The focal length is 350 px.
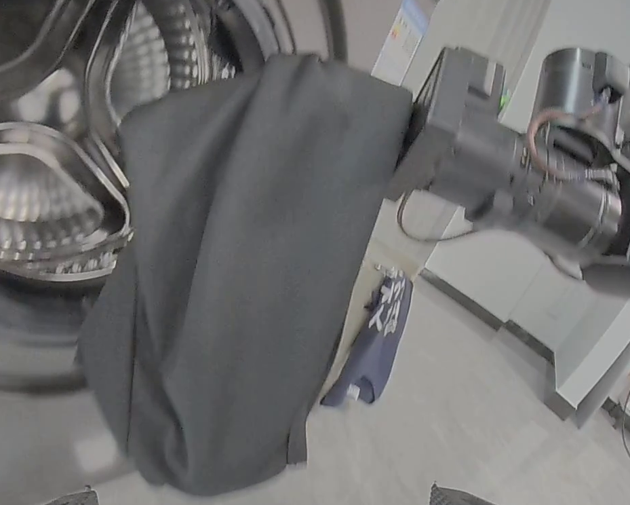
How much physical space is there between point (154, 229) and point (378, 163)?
0.12 m

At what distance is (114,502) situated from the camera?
0.37 metres

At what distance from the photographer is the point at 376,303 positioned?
2.317 ft

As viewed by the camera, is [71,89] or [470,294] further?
[470,294]

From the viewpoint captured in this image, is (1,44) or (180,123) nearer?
(180,123)

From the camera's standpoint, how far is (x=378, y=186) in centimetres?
19.2

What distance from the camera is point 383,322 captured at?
0.72m

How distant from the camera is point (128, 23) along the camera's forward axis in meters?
0.42

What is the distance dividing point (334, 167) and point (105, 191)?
472 mm

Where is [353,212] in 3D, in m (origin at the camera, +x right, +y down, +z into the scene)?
(0.021, -0.021, 0.190)

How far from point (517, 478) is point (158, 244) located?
1202 mm

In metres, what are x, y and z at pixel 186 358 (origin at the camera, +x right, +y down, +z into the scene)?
(-0.071, 0.058, 0.182)

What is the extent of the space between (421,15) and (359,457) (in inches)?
31.07

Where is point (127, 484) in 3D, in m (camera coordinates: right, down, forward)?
(-0.276, 0.345, 0.405)

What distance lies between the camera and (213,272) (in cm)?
17.7

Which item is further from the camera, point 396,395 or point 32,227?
point 396,395

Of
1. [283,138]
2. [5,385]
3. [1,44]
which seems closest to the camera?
[283,138]

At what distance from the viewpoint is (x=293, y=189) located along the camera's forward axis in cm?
18.2

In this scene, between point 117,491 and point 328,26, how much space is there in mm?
639

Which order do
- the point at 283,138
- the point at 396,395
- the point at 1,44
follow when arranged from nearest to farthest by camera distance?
the point at 283,138 < the point at 1,44 < the point at 396,395

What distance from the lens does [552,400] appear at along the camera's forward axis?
1.50 m

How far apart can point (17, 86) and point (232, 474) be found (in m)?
0.51

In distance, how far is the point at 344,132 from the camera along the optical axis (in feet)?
0.59
